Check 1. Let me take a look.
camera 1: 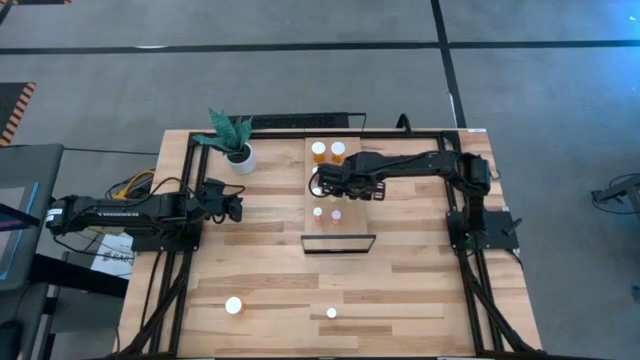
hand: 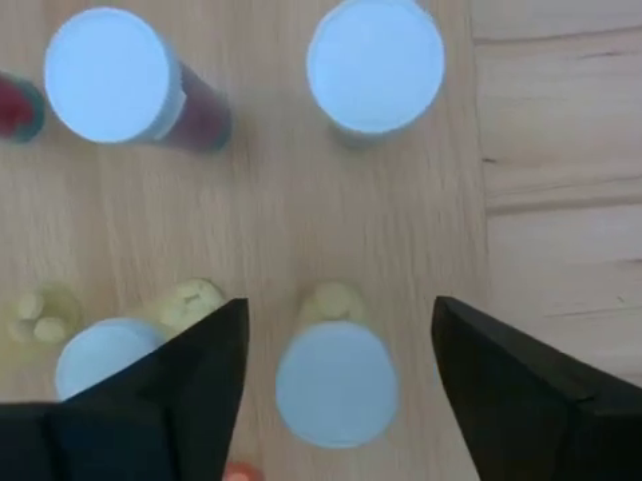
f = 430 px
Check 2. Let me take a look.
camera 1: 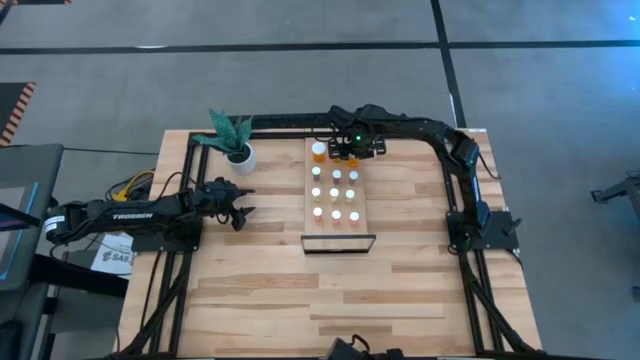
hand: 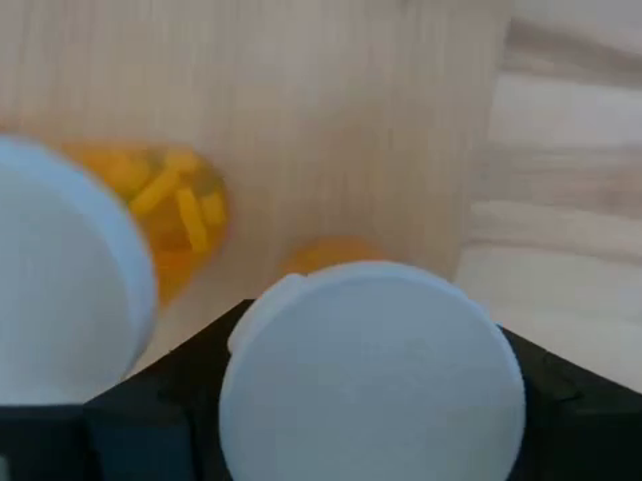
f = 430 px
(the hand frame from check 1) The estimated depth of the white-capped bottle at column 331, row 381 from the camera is 3.4 inches.
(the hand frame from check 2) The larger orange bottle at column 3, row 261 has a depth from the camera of 2.2 inches.
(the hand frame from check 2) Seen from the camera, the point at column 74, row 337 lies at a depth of 2.3 inches.
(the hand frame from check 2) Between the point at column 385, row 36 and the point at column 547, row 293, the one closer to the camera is the point at column 385, row 36.
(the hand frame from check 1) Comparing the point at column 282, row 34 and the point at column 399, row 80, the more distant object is the point at column 282, row 34.
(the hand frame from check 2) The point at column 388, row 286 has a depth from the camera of 2.4 inches.
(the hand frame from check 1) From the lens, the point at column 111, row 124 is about 3.4 inches away.
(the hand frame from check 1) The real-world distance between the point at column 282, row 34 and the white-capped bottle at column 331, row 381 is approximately 4.4 inches.
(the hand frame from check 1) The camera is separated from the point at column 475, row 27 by 7.3 inches.
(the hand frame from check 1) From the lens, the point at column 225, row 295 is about 6.1 inches away.
